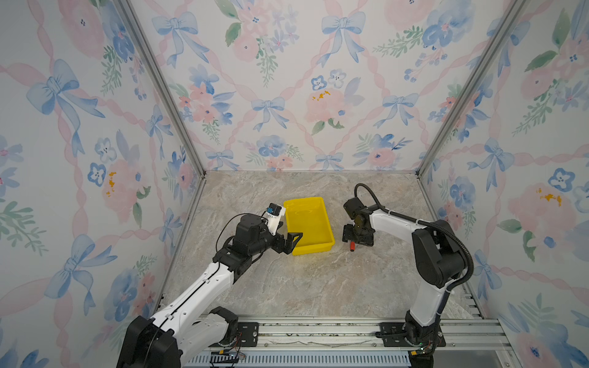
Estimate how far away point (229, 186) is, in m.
1.17
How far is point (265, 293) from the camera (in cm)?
84.2
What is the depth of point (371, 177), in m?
1.21
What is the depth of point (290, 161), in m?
1.21
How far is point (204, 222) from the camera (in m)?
1.04
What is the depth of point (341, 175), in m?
1.21
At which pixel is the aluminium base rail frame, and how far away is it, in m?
(349, 329), 0.777 m
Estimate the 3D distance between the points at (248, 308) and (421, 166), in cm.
107.0
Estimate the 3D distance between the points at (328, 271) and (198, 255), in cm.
53.1
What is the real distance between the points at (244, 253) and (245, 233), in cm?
6.6
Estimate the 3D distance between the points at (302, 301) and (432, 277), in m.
0.47
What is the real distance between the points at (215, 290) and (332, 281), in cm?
49.1
